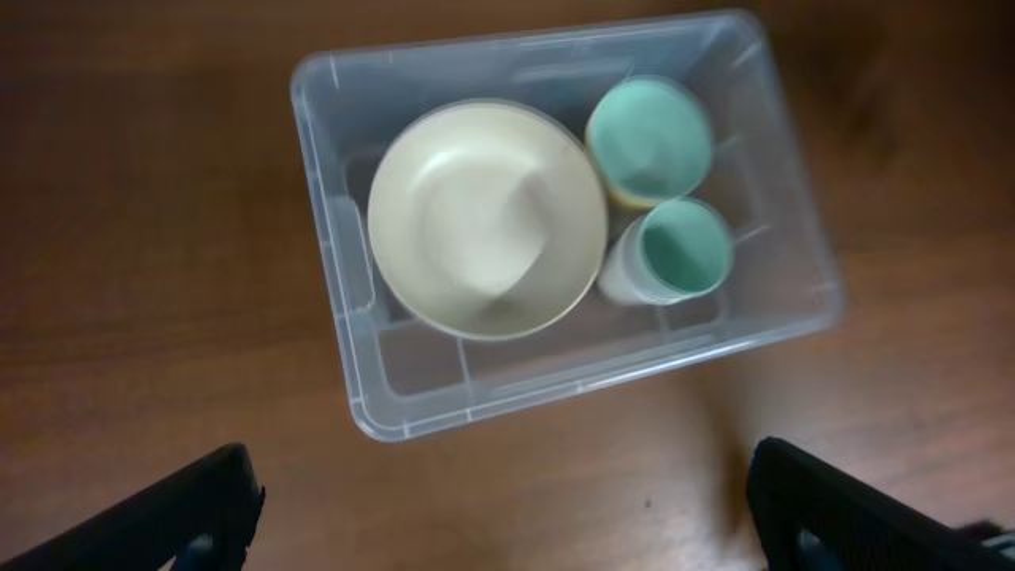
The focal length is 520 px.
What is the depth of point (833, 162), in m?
0.600
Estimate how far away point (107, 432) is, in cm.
42.1
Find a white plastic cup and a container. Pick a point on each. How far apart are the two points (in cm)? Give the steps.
White plastic cup: pixel (668, 264), depth ≈ 46.0 cm
Container: pixel (432, 381), depth ≈ 47.4 cm
Difference across the image ≈ 23.9 cm
Depth difference = 47.4 - 46.0 = 1.4 cm
Total distance = √(difference across the image² + depth difference²) = √(23.9² + 1.4²) = 23.9 cm
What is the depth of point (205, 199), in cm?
46.7
